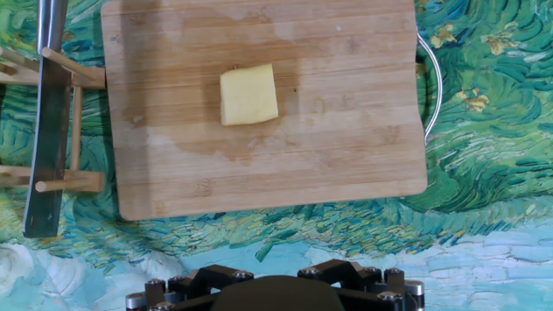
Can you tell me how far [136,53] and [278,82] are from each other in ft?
0.515

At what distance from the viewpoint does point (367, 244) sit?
0.451m

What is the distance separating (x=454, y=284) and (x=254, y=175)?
262 millimetres

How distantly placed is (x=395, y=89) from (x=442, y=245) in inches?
7.32

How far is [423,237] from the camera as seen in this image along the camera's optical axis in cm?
45.3

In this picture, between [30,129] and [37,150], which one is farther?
[30,129]

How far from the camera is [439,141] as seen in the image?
1.486 ft

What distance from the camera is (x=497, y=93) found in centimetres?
45.3

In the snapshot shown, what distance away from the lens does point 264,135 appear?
433 mm

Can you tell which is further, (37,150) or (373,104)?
(373,104)

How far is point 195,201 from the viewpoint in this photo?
433 millimetres

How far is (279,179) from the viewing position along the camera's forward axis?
0.434 metres

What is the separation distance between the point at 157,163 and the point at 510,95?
406 mm

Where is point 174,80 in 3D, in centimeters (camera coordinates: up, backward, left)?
(8.2, -43.1, 11.1)

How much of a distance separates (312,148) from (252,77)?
0.101 meters

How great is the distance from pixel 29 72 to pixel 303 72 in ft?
0.967

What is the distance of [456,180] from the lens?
45.3 cm

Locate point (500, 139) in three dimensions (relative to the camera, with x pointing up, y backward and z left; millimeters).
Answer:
(18, -454, -256)

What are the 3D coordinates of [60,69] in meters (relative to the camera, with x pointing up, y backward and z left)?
(0.084, -0.393, 0.212)

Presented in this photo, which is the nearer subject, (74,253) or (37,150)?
(37,150)

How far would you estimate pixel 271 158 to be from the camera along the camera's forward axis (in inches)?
17.08
